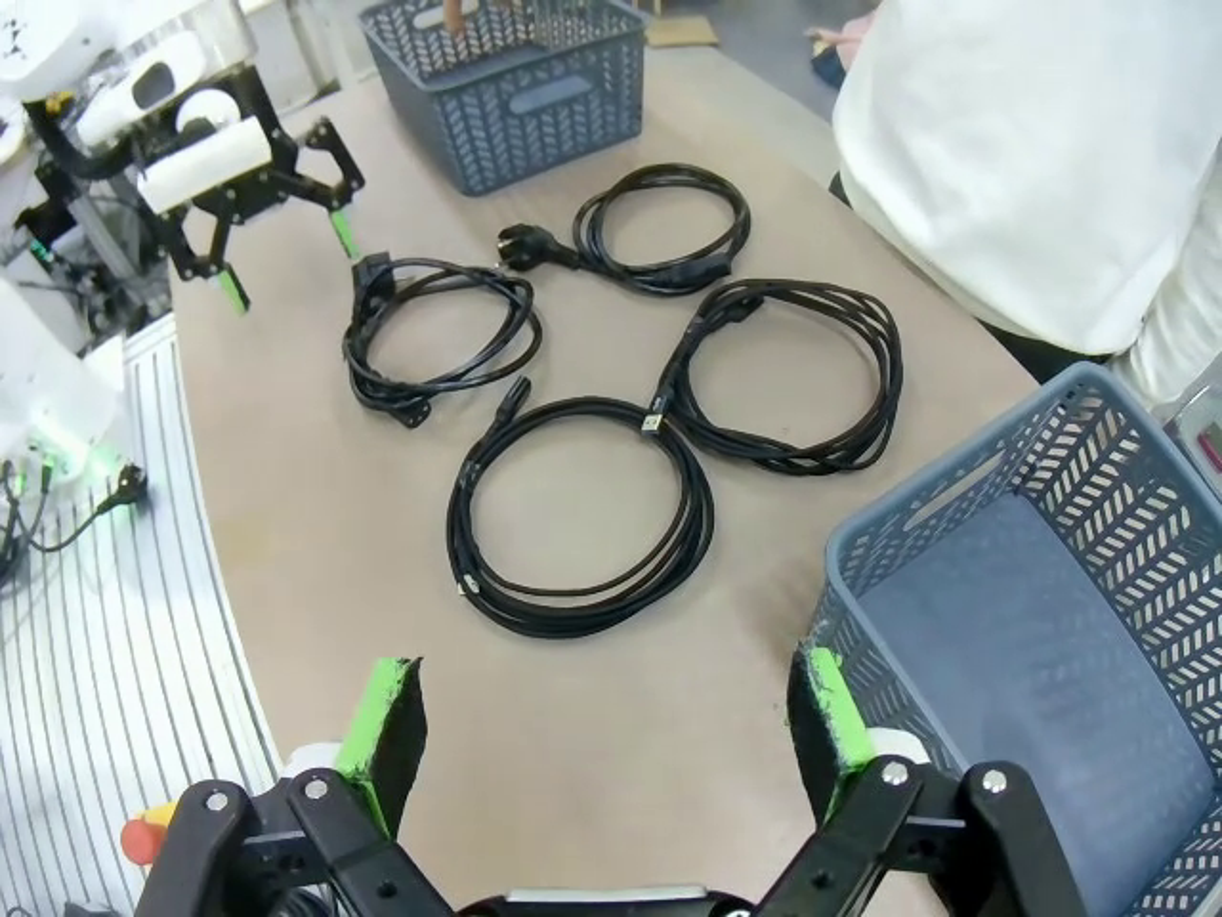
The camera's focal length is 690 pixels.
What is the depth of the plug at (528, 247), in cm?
56.3
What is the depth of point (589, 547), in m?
0.429
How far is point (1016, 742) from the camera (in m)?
0.338
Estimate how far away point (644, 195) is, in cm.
59.8
